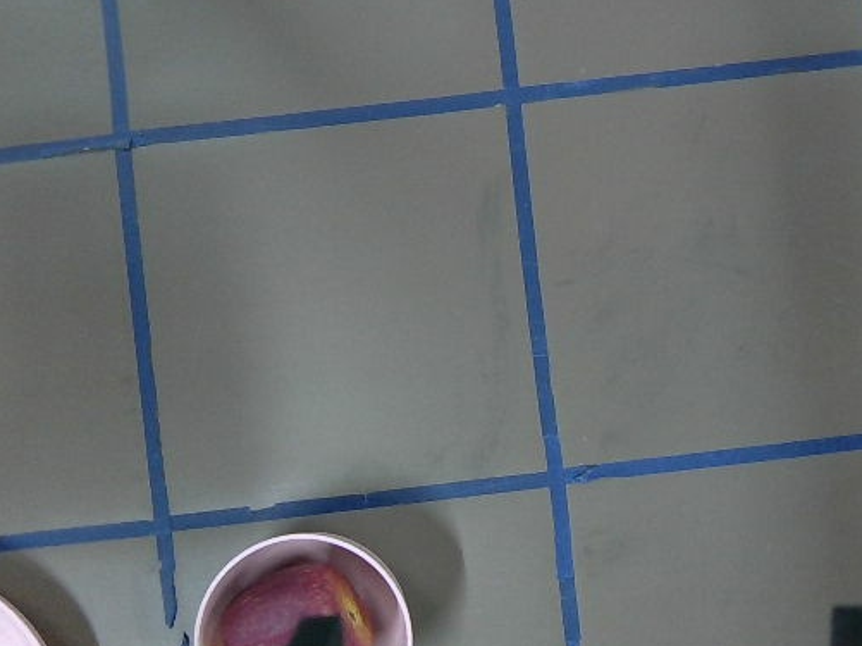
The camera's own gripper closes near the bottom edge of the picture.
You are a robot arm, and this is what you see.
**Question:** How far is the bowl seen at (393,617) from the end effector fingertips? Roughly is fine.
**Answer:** 35cm

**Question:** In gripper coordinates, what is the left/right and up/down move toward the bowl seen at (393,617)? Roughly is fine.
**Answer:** left: 9cm, then down: 14cm

